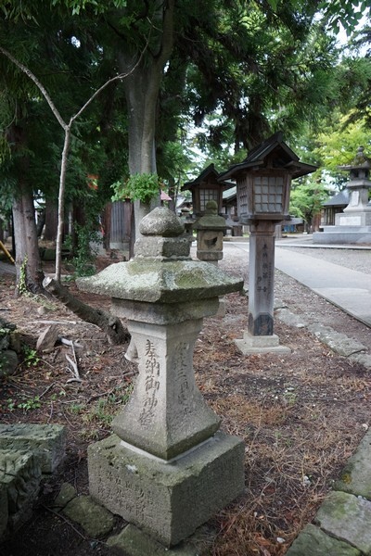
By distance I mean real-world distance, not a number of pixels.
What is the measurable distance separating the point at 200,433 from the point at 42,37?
228 inches

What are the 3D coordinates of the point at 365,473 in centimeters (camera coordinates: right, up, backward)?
(113, -123, -233)

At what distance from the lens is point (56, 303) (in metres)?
6.32

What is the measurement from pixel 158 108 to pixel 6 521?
269 inches

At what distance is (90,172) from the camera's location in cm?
938

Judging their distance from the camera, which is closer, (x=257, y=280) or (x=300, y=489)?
(x=300, y=489)

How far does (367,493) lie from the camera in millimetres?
2143

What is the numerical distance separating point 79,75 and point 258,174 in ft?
13.7

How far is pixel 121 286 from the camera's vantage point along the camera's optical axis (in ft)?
6.31

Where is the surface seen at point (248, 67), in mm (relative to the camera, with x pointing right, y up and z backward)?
(1111, 3745, -6613)

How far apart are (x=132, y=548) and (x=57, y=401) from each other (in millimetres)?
1674

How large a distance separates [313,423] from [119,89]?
6.61 m

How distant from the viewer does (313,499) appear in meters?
2.17

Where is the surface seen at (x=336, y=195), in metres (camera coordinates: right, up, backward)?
(12.86, 7.00, -31.80)

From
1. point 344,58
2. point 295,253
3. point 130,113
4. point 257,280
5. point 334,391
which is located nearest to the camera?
point 334,391

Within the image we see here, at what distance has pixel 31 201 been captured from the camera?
6785 millimetres

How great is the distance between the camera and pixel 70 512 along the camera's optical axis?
2105 mm

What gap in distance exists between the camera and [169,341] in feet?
6.54

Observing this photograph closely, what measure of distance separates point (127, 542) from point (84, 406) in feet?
4.73

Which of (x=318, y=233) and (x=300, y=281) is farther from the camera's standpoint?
(x=318, y=233)

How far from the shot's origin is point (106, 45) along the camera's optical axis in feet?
19.3

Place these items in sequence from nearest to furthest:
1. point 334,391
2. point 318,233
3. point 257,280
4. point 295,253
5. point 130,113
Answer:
point 334,391, point 257,280, point 130,113, point 295,253, point 318,233

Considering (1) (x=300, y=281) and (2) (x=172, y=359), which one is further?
(1) (x=300, y=281)
